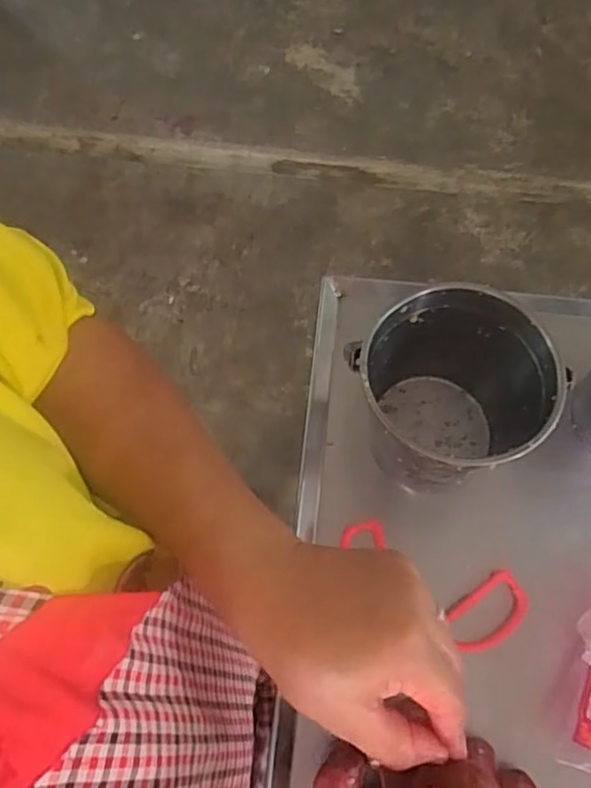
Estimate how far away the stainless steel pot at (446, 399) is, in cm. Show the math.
Edge pixels: (372, 450), (571, 375)
True size ≈ 16.5 cm
Size in pixels = sqrt((571 - 372)^2 + (450 - 375)^2) = 213 px
Focal length ≈ 580 px
Distance = focal length * true size / size in pixels = 580 * 16.5 / 213 = 44.9 cm
